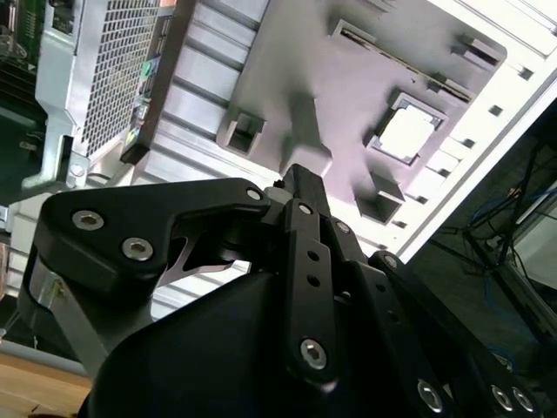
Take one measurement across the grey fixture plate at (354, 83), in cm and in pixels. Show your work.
True span ~ 21.5 cm
Edge pixels: (254, 44), (451, 129)
Span in the image = sqrt((451 - 254)**2 + (129 - 44)**2) = 215 px
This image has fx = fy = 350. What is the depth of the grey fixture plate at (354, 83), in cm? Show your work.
Depth = focal length * true span / span in the image = 350 * 21.5 / 215 = 35.0 cm
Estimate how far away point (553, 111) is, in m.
1.118
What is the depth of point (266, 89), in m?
0.341
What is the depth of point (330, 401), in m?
0.063
